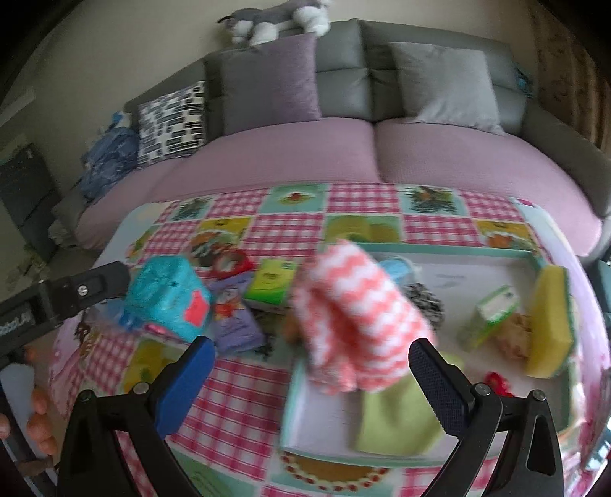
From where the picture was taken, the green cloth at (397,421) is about 16.4 centimetres away.
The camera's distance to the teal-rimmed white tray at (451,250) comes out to 24.8 centimetres.
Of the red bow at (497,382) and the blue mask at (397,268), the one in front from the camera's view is the red bow.
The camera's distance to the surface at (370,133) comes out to 70.0 centimetres.
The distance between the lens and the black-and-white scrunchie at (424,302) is 21.1 centimetres.
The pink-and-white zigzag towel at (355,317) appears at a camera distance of 14.5 centimetres.
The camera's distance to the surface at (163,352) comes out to 25.6 centimetres.
